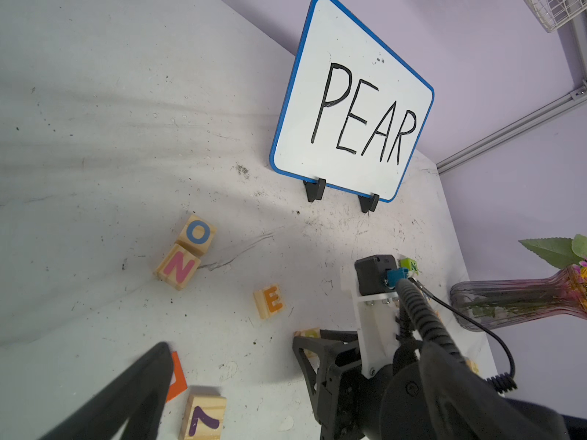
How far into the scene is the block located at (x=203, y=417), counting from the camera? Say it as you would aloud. eight inches
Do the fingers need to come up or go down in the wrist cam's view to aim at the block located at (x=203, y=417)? down
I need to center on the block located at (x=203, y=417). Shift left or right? left
